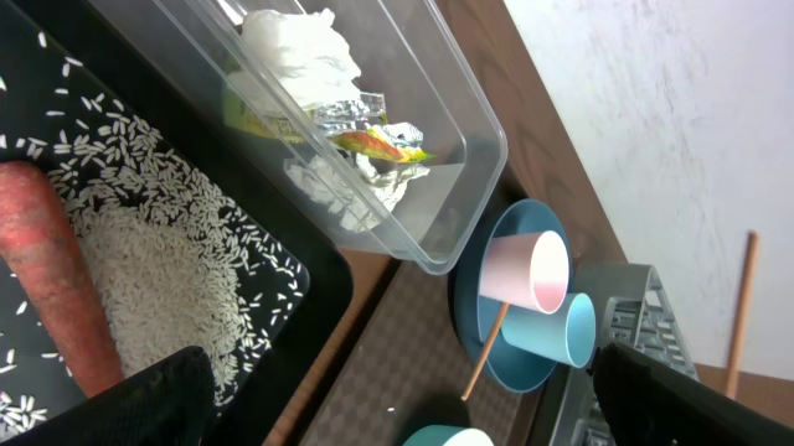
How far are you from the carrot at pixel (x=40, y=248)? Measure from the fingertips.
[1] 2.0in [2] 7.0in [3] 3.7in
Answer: [2] 7.0in
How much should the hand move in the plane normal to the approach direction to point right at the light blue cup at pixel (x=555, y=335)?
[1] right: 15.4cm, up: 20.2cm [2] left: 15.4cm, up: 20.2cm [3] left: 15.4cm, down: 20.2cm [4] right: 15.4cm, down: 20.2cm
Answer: [4] right: 15.4cm, down: 20.2cm
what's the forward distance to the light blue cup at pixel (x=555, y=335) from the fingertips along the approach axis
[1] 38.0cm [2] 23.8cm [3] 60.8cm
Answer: [2] 23.8cm
